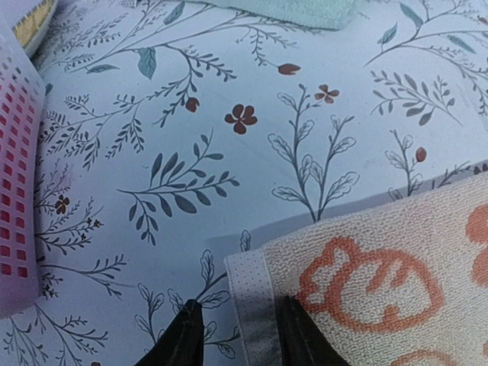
how far r the fingers from the cloth seen at 389,277
In mm, please. A rough figure will do. About 59 mm straight-line.
